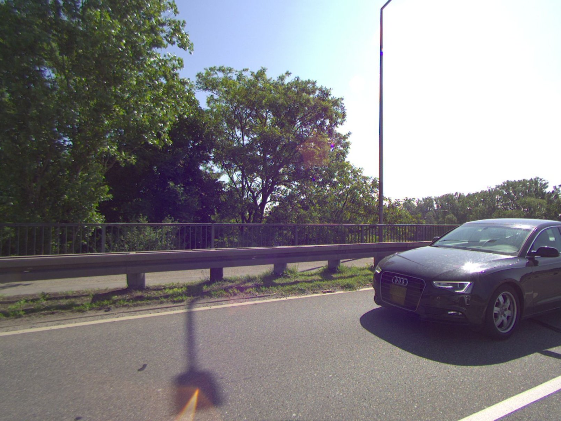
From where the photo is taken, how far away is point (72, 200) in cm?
799

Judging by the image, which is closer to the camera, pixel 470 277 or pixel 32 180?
pixel 470 277

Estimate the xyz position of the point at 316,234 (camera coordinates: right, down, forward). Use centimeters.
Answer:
(122, 79, 1162)

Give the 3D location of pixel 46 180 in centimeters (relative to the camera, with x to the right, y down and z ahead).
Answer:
(-537, -66, 816)

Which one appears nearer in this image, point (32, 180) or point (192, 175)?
point (32, 180)

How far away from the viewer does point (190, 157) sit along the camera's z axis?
1246 centimetres

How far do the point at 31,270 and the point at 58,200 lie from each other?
13.3 feet

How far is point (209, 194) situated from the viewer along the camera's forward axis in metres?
13.9

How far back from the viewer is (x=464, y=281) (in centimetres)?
448

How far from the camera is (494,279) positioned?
4268mm

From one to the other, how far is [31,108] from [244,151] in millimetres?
8046

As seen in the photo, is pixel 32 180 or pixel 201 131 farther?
pixel 201 131

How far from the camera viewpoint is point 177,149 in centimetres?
1163

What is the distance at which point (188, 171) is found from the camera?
1321cm

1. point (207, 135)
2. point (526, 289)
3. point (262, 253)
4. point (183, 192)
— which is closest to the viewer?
point (526, 289)

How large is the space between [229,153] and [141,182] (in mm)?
3518

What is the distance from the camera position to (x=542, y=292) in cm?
444

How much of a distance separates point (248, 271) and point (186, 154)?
24.2 ft

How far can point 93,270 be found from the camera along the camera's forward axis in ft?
16.7

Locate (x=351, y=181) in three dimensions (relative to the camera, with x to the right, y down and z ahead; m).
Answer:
(2.51, -0.96, 12.02)

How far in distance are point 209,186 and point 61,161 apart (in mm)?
5995

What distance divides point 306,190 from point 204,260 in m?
11.1

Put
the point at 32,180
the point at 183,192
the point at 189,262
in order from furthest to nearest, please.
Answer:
the point at 183,192 → the point at 32,180 → the point at 189,262
